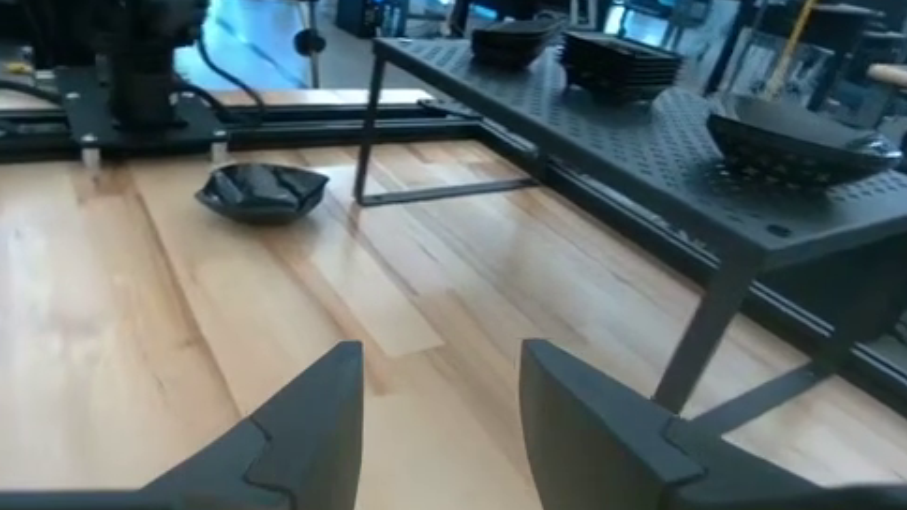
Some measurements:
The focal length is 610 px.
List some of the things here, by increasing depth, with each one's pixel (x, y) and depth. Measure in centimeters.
1. black bowl: [789, 145], 28.9 cm
2. stack of black plates: [619, 70], 38.2 cm
3. black bowl: [604, 87], 39.2 cm
4. black bowl: [484, 38], 42.3 cm
5. stack of black plates: [510, 44], 42.4 cm
6. black bowl: [493, 57], 42.9 cm
7. black bowl: [250, 194], 46.0 cm

